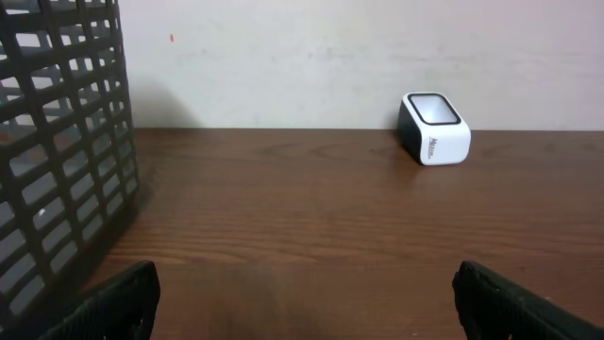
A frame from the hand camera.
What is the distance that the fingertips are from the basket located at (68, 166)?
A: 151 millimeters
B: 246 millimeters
B: 246 millimeters

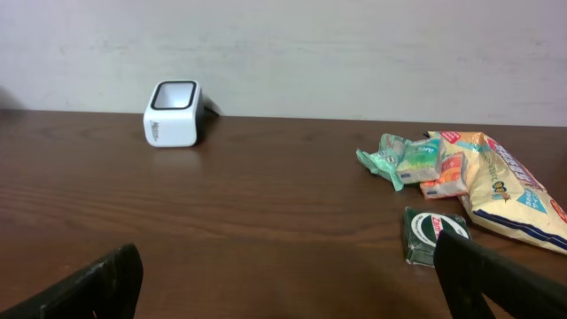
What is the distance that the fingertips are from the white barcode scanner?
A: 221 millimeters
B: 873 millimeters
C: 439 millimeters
C: 439 millimeters

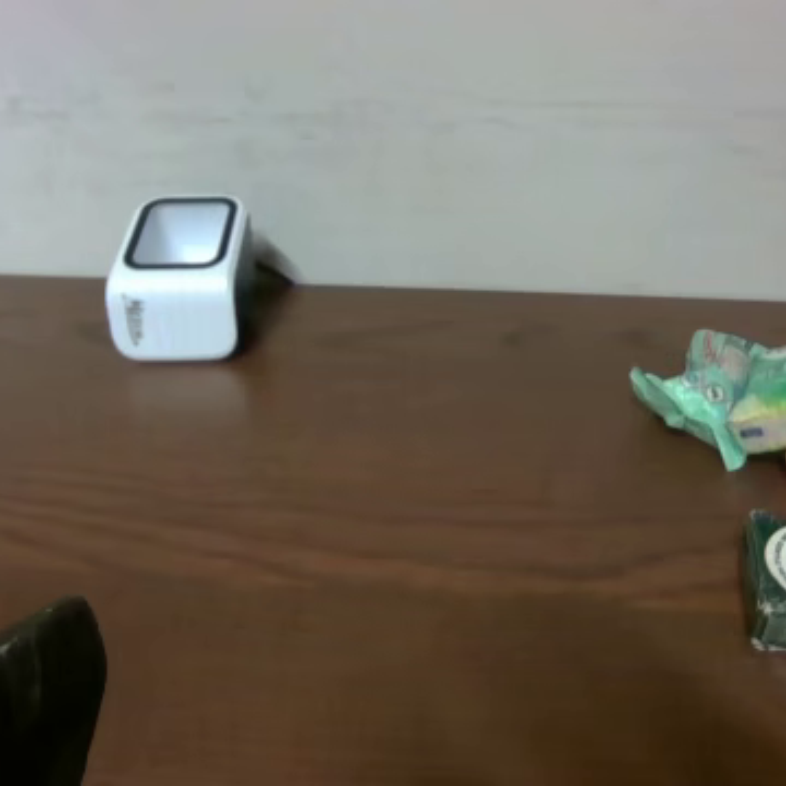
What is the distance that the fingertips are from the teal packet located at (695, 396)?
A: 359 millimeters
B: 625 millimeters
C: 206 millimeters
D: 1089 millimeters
A: 359 millimeters

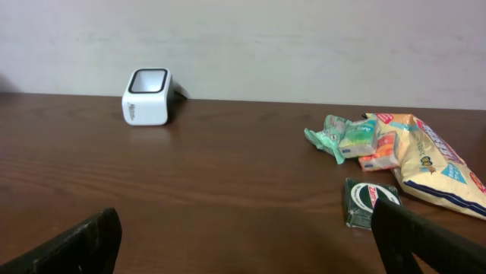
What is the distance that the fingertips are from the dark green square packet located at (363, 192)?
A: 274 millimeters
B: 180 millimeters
A: 274 millimeters

